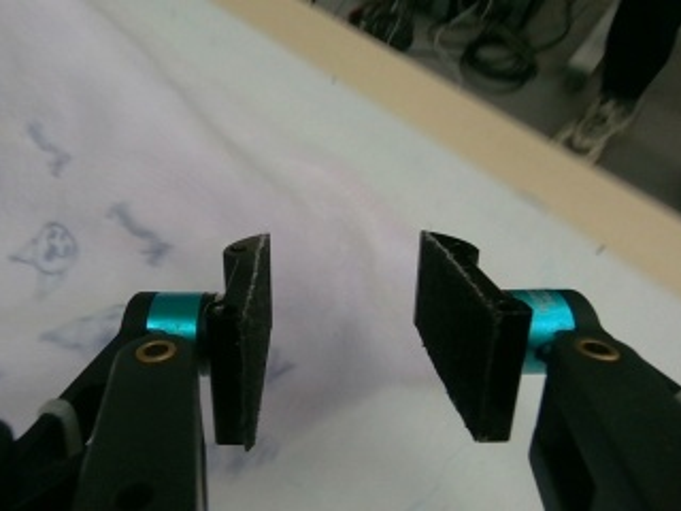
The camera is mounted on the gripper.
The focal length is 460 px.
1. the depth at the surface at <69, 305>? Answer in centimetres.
Maybe 21.7 cm.
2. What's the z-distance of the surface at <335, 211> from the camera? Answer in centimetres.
I'd say 26.4 cm.
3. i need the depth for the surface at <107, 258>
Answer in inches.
Depth: 9.2 in.
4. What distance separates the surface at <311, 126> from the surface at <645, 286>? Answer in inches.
About 8.3 in apart.
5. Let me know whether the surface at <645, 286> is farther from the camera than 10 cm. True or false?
True.
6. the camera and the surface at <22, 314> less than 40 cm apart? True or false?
True.
